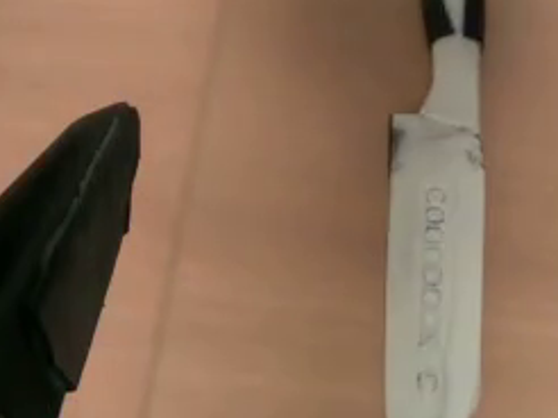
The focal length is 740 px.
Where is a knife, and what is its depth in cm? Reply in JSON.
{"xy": [441, 301], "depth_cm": 32.6}
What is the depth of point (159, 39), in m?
0.387
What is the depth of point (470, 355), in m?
0.320
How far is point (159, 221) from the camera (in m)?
0.355
